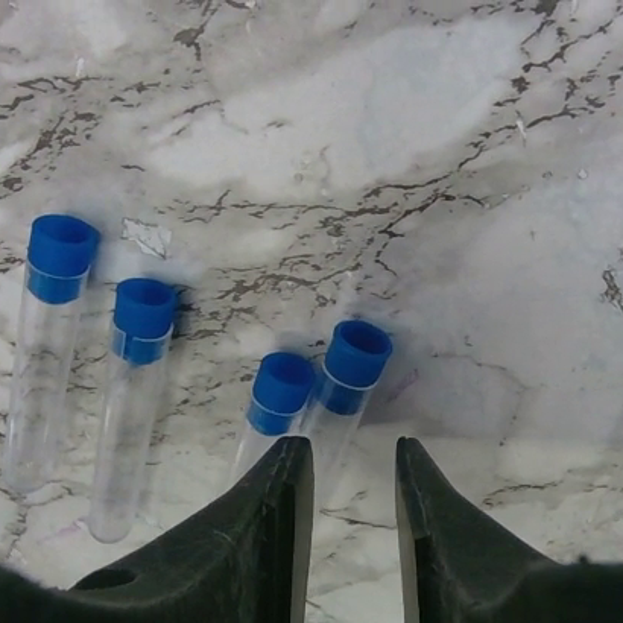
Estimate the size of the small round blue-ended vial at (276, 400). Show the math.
Physical size ≈ 2.1 cm
Opposite edges: (264, 435), (294, 354)
Size in pixels = √((294 − 264)² + (435 − 354)²) = 86 px
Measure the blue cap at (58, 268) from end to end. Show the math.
Physical size ≈ 1.9 cm
Opposite edges: (53, 302), (68, 215)
Size in pixels = √((68 − 53)² + (302 − 215)²) = 88 px
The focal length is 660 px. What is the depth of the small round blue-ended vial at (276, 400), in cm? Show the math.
Depth = focal length × physical size ÷ size in pixels = 660 × 2.1 ÷ 86 = 16.1 cm
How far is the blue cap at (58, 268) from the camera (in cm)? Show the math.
Depth = focal length × physical size ÷ size in pixels = 660 × 1.9 ÷ 88 = 14.2 cm
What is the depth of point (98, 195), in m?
0.14
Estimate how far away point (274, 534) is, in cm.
9.6
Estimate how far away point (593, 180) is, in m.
0.12
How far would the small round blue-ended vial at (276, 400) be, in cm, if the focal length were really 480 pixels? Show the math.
Depth = focal length × physical size ÷ size in pixels = 480 × 2.1 ÷ 86 = 11.7 cm
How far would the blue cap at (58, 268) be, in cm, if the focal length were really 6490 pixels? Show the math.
Depth = focal length × physical size ÷ size in pixels = 6490 × 1.9 ÷ 88 = 140.1 cm
